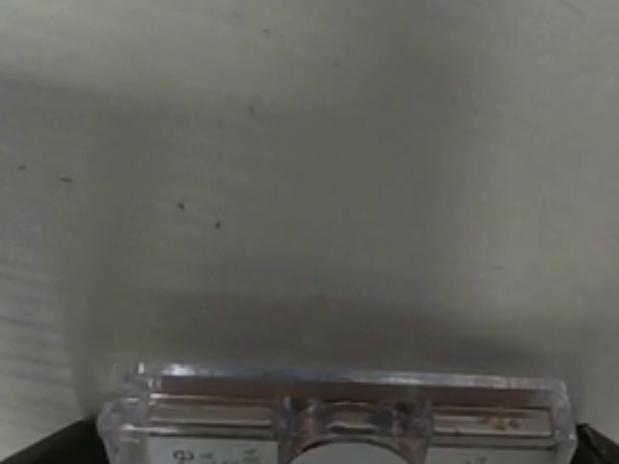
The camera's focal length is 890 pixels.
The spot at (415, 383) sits 132 mm from the camera.
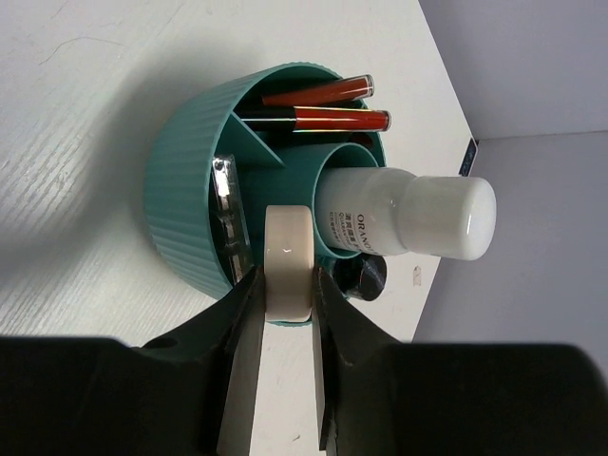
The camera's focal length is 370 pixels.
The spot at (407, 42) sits 445 mm from the camera.
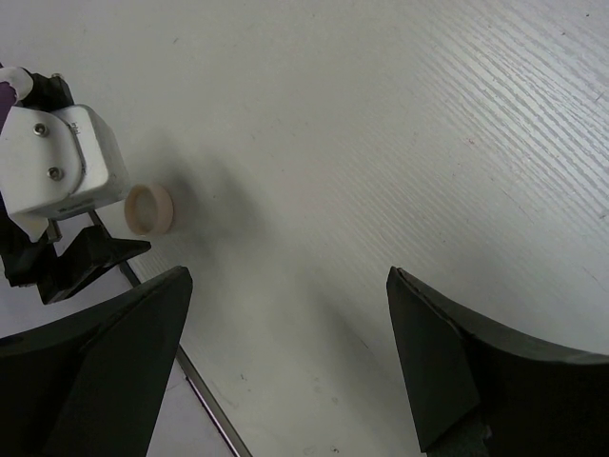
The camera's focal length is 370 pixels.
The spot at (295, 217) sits 281 mm from the camera.
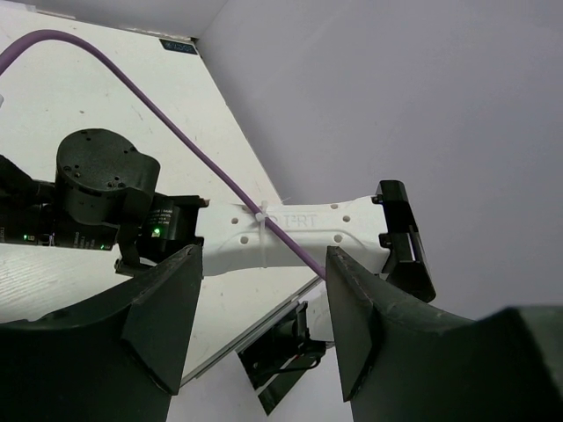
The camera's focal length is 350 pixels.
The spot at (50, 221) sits 280 mm from the camera.
